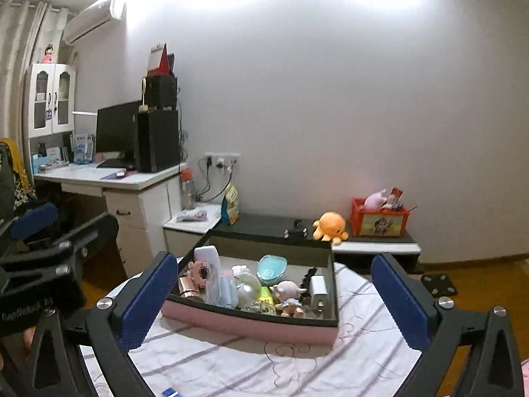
Now determine: the striped white cloth or the red toy crate, which is farther from the camera? -> red toy crate
Of the white charger and the orange plush octopus, which sits deeper in the scene? -> orange plush octopus
Looking at this photo, is the white case or the small doll farther from where the picture was taken? -> white case
Please report the distance between the lens and the teal dish. Give it in cm. Digits only. -> 41.6
Determine the physical width of the teal dish. Give it in cm. Digits only. -> 5.1
